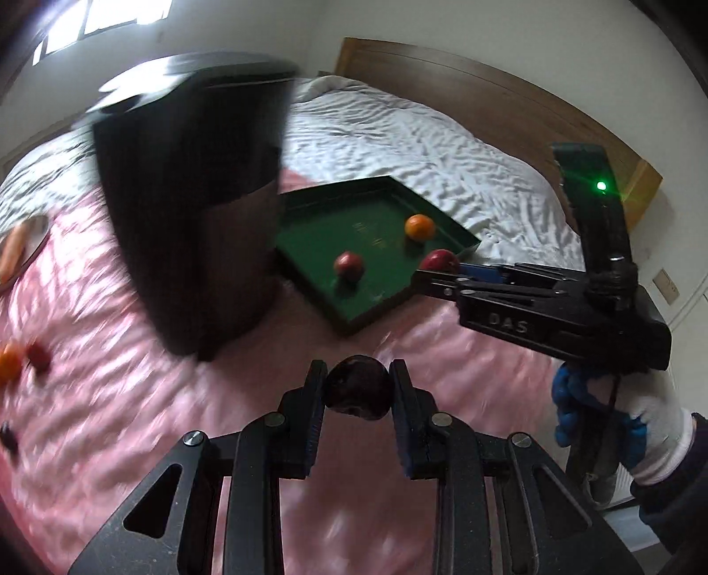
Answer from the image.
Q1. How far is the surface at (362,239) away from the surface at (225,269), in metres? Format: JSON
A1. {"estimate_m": 0.235}

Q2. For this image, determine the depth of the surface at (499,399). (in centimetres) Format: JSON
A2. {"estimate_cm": 22.4}

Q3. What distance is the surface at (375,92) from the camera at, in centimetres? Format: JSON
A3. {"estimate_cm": 98.6}

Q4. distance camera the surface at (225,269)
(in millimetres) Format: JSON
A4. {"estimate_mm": 179}

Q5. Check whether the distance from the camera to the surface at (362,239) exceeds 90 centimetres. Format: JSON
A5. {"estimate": false}

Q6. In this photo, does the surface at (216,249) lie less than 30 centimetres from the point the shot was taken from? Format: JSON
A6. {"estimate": true}

